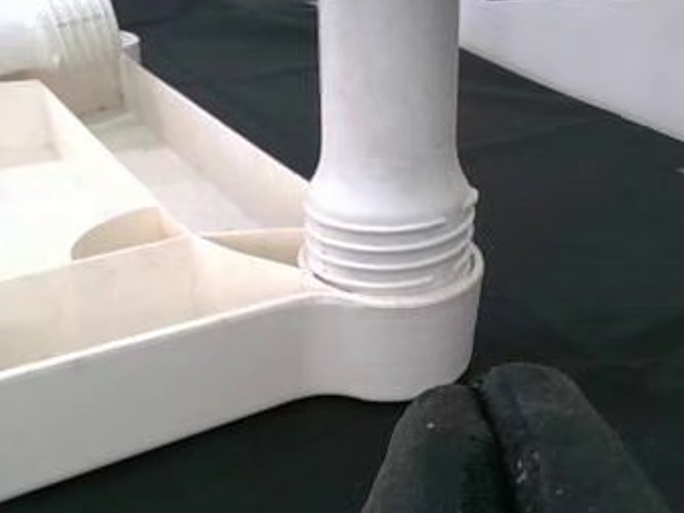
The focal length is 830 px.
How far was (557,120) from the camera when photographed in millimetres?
528

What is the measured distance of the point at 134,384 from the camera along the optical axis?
0.230 metres

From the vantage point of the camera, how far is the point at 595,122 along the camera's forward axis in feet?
1.717

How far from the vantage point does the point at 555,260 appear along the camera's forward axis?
0.350 meters

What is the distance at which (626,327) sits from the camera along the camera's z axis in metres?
0.301

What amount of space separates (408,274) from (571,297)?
10.7 centimetres

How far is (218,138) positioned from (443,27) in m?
0.185

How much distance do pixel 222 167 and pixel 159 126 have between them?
0.084m

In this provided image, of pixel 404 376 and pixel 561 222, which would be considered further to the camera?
pixel 561 222

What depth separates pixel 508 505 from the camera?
69 millimetres

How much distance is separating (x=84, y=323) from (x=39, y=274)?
0.020 m

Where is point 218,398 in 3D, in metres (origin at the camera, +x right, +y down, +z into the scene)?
(-0.036, 0.043, 0.247)

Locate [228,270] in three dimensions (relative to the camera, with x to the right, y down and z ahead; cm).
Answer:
(-3.5, 0.5, 26.7)

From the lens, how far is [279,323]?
24.4 cm

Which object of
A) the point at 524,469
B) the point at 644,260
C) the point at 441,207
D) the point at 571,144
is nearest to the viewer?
the point at 524,469

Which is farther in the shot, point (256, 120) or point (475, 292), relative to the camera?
point (256, 120)

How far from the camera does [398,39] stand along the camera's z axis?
21.4cm

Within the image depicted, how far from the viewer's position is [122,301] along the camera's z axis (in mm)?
263

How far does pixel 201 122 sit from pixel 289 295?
17.5 centimetres

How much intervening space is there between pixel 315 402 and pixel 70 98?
0.277 metres

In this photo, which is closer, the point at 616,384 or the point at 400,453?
the point at 400,453

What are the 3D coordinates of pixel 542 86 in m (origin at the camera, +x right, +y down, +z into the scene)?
(0.146, -0.123, 0.599)

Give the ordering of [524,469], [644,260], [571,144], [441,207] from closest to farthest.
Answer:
1. [524,469]
2. [441,207]
3. [644,260]
4. [571,144]
